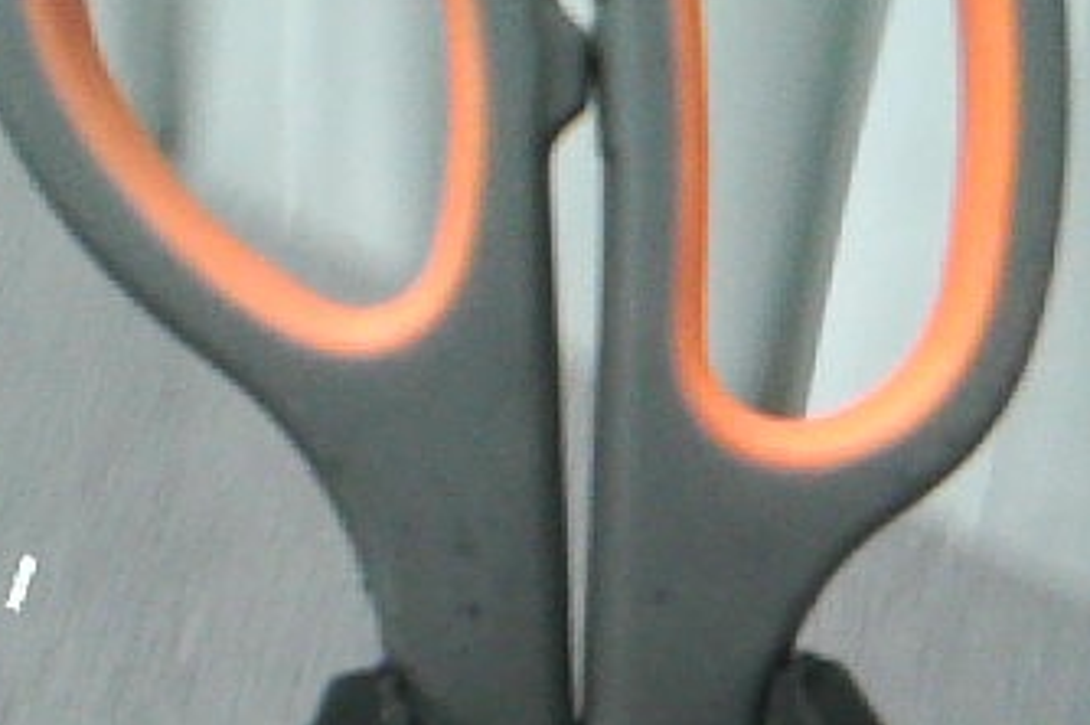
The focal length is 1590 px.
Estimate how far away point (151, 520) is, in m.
0.485
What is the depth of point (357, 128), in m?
0.620
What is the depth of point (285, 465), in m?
0.518
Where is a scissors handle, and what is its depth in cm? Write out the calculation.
Pixel: (726, 504)
Edge pixels: (608, 280), (1048, 267)
Size in the image = √((1048 - 608)² + (280 - 267)²) = 440 px
Real size ≈ 3.8 cm
Depth = focal length × real size / size in the image = 1590 × 3.8 / 440 = 13.7 cm
